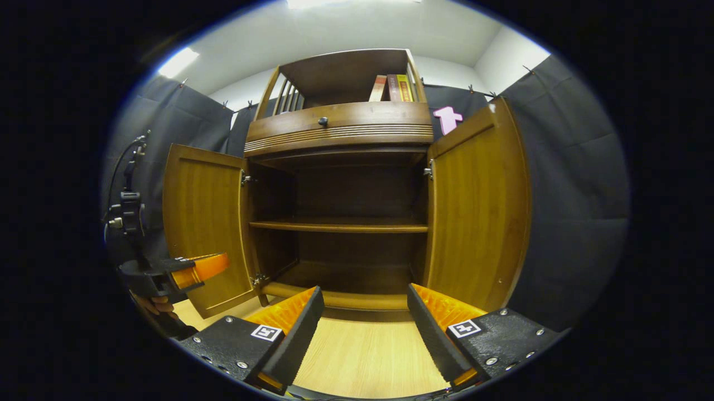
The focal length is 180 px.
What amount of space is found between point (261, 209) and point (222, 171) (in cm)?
21.9

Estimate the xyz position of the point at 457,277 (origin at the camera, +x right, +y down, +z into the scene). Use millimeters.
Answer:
(169, 140, 248)

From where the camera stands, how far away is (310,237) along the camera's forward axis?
807mm

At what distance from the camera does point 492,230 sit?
0.171 meters

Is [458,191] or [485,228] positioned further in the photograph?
[458,191]

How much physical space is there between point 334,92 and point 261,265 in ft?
3.141

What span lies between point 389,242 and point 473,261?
554mm

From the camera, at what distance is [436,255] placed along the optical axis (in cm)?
35.4

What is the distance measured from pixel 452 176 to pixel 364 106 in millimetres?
301

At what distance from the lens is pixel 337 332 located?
39.9 cm

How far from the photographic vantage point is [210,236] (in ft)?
1.026

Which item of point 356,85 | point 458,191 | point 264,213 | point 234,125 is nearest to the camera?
point 458,191

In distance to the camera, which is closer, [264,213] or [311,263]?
[264,213]

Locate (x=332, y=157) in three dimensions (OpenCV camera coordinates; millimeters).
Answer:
(-72, -148, 468)

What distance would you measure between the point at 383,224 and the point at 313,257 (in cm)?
49.2

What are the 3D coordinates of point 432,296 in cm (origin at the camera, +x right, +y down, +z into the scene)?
(5.7, 8.0, 11.2)

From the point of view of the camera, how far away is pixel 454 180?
277mm

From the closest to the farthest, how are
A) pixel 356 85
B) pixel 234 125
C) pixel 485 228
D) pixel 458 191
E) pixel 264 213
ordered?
1. pixel 485 228
2. pixel 458 191
3. pixel 264 213
4. pixel 356 85
5. pixel 234 125

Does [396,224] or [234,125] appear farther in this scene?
[234,125]

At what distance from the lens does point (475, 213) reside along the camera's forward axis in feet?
0.705

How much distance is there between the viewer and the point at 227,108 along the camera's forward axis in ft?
2.866

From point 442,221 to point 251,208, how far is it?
0.524 m

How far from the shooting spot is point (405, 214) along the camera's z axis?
72.8 cm
